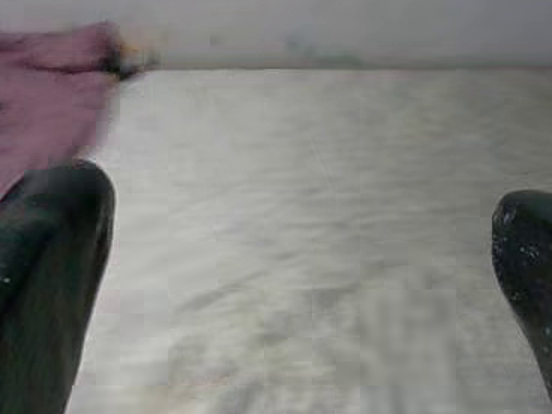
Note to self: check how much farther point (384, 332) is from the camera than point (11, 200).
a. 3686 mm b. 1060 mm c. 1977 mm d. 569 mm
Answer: d. 569 mm
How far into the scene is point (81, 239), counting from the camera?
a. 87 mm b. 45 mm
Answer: a. 87 mm
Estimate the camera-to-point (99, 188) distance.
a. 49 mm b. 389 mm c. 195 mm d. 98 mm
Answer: d. 98 mm
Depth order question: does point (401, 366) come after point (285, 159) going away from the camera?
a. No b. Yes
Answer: a. No
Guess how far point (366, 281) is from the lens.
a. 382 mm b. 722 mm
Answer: b. 722 mm
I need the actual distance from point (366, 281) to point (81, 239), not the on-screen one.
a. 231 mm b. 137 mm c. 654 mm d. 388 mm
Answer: c. 654 mm
